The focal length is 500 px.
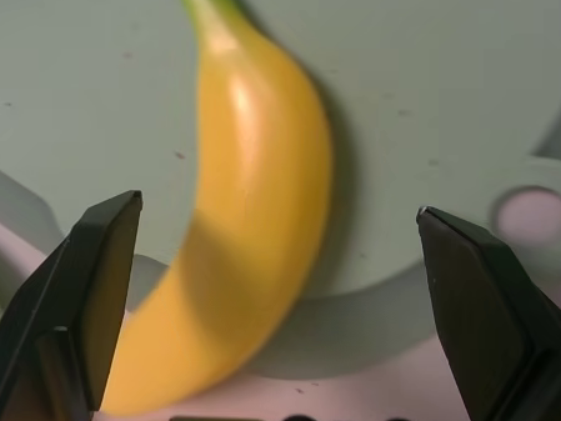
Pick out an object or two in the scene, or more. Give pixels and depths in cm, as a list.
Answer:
- banana (250, 201): 12.6 cm

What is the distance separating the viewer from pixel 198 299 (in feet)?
0.454

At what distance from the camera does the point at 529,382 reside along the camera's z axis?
8.6 centimetres

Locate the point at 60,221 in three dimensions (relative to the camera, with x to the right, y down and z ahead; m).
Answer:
(-0.082, 0.004, 0.176)

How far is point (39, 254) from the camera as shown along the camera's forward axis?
185mm

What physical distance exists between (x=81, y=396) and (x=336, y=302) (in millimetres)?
99

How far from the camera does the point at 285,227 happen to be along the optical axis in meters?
0.130

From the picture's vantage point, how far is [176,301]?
0.462 ft

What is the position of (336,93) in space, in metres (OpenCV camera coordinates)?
(0.015, -0.033, 0.137)

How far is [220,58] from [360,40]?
3.8 cm

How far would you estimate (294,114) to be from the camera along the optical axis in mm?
123

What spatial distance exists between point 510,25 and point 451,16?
14mm

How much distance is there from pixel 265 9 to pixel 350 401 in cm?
13.4

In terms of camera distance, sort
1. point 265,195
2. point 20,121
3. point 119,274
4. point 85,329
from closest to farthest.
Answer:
point 85,329, point 119,274, point 265,195, point 20,121

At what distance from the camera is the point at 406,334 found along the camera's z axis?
162mm

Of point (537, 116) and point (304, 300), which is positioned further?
point (304, 300)

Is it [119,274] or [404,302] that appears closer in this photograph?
[119,274]

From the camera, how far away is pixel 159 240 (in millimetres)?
170
